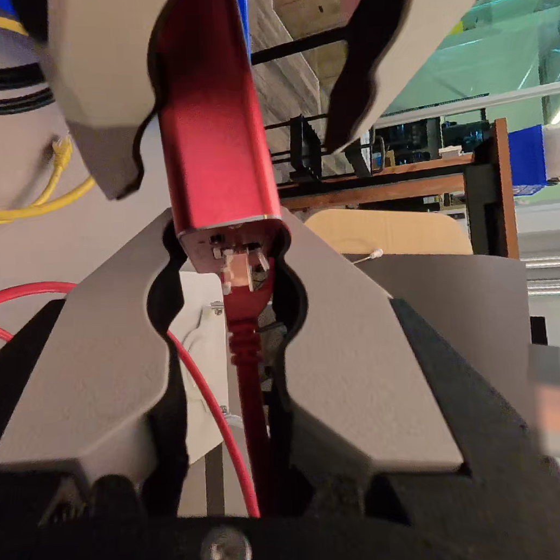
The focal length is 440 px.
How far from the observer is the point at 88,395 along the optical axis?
0.230 ft

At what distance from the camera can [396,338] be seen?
8.8 centimetres

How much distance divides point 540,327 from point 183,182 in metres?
1.752

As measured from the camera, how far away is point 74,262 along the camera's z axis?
362 millimetres

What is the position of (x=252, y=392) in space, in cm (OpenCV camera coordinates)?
(-0.8, 2.8, 11.3)

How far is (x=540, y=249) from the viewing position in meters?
4.183

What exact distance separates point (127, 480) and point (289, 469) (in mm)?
54

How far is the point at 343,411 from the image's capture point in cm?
7.3

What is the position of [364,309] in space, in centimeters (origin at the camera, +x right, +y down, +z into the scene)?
(1.7, 0.6, 9.4)

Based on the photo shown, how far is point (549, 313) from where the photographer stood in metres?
4.222

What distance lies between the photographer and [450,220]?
54.3 cm

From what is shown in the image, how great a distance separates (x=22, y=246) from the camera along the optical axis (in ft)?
1.020

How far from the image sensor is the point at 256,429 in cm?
10.9

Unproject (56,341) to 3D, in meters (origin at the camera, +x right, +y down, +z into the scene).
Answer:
(-0.043, 0.012, 0.078)
